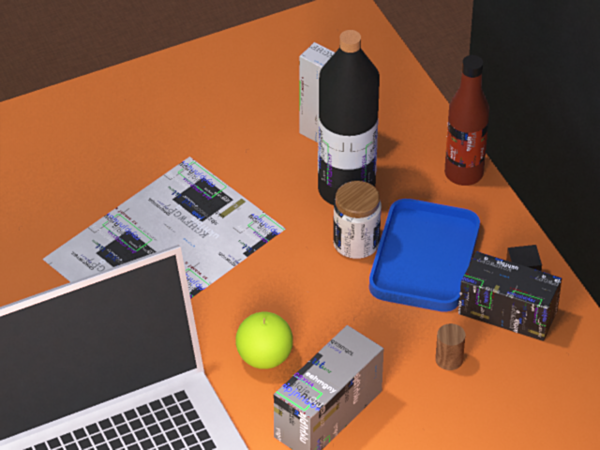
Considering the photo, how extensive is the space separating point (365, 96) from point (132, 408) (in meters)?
0.557

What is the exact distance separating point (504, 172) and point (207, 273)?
2.896 feet

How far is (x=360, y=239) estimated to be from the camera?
341.2 centimetres

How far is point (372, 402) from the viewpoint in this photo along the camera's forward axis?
3.271m

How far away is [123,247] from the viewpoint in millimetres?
3463

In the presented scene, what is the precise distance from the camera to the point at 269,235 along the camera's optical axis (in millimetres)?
3480

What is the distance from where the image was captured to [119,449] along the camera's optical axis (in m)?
3.200

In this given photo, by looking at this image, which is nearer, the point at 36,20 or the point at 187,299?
the point at 187,299

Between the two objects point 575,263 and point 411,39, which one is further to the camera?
point 411,39

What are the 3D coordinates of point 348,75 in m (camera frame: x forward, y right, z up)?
(3.334, 0.069, 0.213)

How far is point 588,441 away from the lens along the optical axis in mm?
3227

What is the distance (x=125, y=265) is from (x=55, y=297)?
0.340ft

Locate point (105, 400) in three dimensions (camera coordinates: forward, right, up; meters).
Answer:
(3.243, -0.270, -0.244)

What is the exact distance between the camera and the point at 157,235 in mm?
3479

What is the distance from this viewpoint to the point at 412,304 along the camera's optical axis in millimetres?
3386

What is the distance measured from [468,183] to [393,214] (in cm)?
13.2

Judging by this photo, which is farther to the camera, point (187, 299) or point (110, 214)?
point (110, 214)
